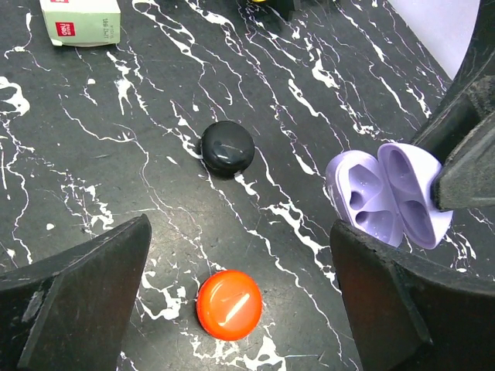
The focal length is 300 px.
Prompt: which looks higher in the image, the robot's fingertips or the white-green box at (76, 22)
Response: the white-green box at (76, 22)

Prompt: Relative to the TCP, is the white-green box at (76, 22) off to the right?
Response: no

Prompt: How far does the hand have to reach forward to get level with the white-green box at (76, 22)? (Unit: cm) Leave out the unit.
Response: 16.9

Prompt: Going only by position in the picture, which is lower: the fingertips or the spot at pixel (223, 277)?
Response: the spot at pixel (223, 277)

